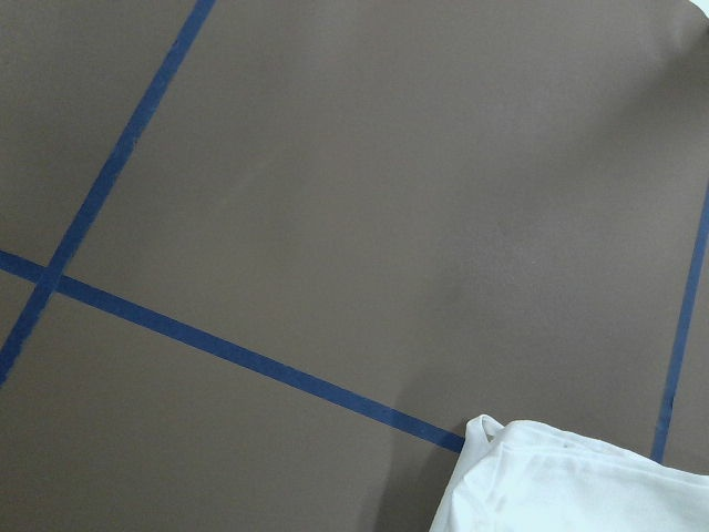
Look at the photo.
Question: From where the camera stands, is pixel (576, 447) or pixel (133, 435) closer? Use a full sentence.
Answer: Of pixel (576, 447) and pixel (133, 435), the one in front from the camera's view is pixel (133, 435).

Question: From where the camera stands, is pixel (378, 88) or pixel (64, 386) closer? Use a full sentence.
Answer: Of pixel (378, 88) and pixel (64, 386), the one in front from the camera's view is pixel (64, 386).

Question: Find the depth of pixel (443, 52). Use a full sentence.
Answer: Pixel (443, 52) has a depth from the camera of 14.5 inches.

